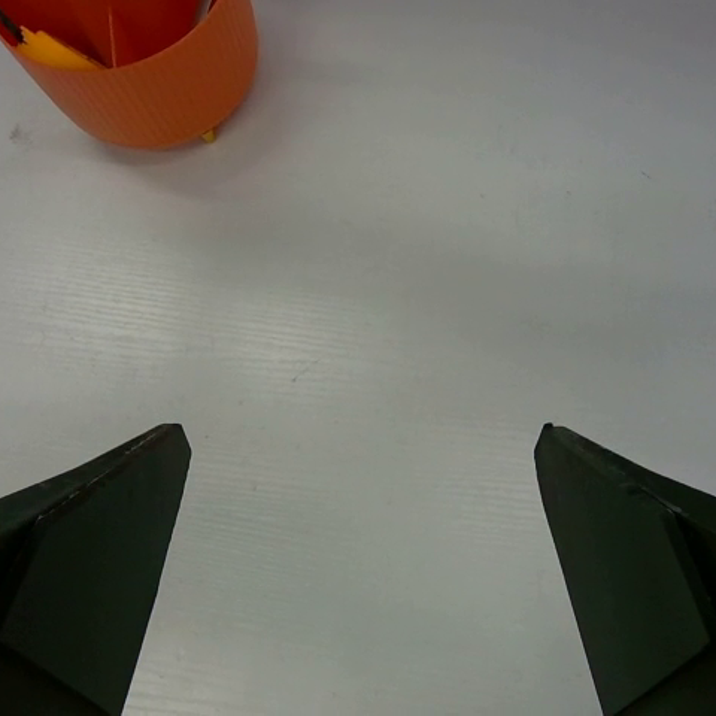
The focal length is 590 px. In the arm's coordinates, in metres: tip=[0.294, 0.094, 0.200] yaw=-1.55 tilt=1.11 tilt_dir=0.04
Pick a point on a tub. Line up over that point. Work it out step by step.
Tub: at (146, 82)
Going straight down, the gripper lands at: (379, 479)
Gap right in the image: about -0.126 m
Gap up in the image: about 0.217 m
Image right, in the arm's axes = (cos(yaw), sin(yaw)) = (cos(-1.55), sin(-1.55)) = (0.021, -1.000)
Image up, in the arm's axes = (-sin(yaw), cos(yaw)) = (1.000, 0.021)
Move = gap right * image right + gap up * image up = -0.126 * (0.021, -1.000) + 0.217 * (1.000, 0.021) = (0.214, 0.131) m
New position = tip + move = (0.294, 0.094) + (0.214, 0.131) = (0.508, 0.225) m
Length of the move = sqrt(0.214^2 + 0.131^2) = 0.251 m
Lined up before the move (within 0.02 m)? 0.251 >= 0.02, so no
